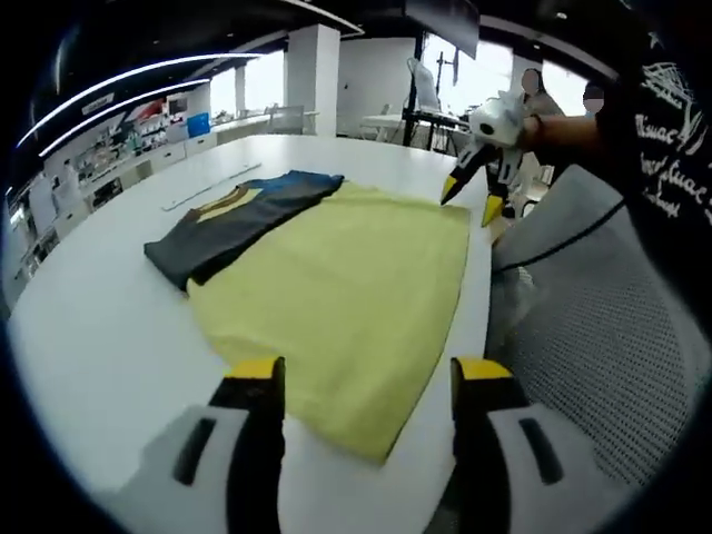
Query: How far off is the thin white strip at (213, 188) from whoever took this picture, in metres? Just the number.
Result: 0.436
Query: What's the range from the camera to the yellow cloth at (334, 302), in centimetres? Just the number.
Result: 20.9
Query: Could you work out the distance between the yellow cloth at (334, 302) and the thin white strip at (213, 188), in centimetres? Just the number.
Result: 44.2
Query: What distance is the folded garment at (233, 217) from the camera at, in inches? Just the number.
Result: 12.5
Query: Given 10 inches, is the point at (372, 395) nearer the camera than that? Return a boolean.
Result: true
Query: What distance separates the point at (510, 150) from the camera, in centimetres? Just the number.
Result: 27.1
